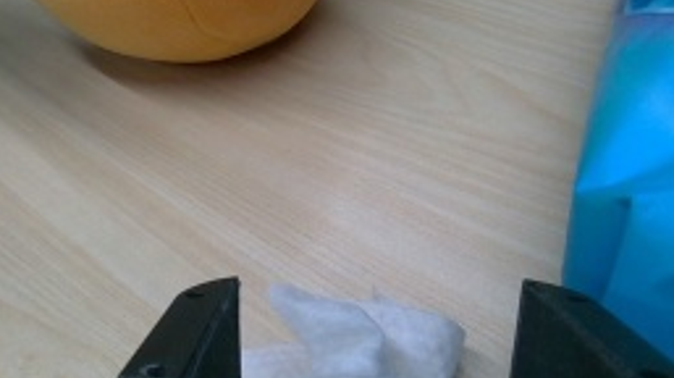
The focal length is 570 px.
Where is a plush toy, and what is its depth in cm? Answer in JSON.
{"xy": [169, 11], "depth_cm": 20.2}
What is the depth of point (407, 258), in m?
0.174
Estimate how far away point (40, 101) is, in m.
0.257
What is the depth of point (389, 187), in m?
0.193
